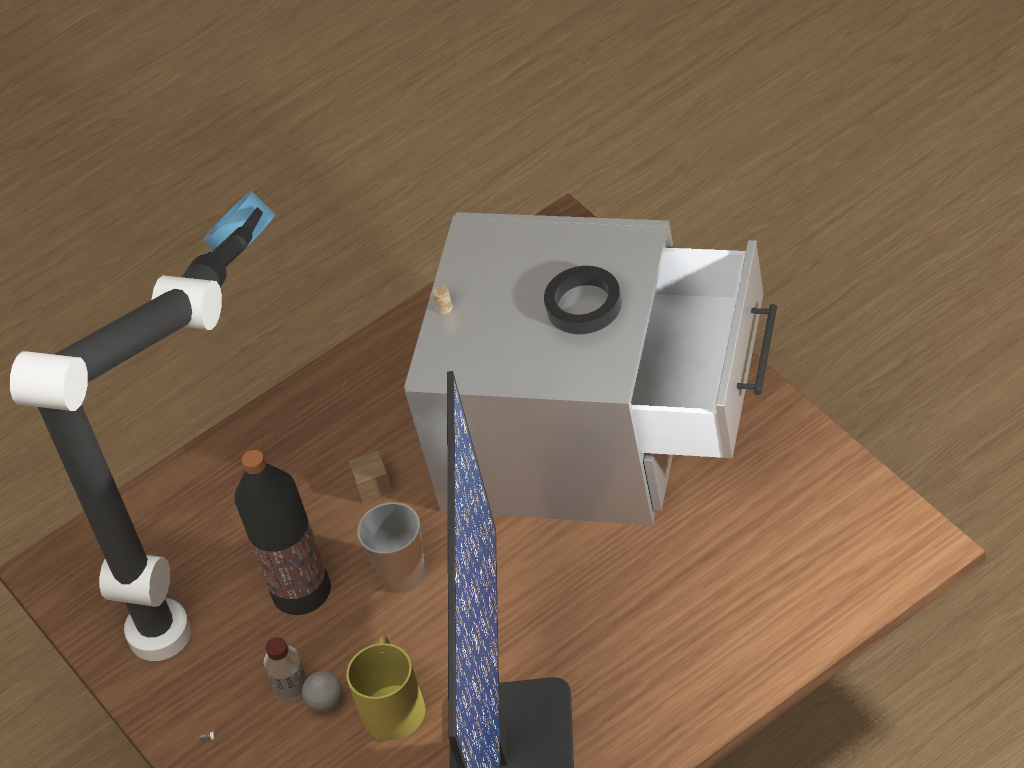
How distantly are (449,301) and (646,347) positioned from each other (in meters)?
0.304

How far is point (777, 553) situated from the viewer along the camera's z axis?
12.924 feet

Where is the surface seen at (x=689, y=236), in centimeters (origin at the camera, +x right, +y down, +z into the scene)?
(34.9, -29.0, 546.2)

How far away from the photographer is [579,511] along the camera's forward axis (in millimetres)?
4015

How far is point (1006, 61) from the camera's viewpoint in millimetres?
5632

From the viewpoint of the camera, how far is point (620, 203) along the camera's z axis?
5.549 meters

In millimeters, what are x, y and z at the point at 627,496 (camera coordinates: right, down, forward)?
(165, 161, 3963)

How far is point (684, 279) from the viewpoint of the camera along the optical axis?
4053 millimetres

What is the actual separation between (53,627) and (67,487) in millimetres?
1264

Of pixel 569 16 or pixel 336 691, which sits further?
pixel 569 16

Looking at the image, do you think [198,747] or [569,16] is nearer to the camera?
[198,747]

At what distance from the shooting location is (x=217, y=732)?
153.35 inches

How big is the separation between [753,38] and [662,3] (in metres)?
0.233

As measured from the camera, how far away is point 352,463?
4107 millimetres

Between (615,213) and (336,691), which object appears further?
(615,213)

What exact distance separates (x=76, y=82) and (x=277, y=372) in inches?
40.27

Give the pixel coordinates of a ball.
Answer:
[322,691]

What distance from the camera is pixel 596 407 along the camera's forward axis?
3.816 metres
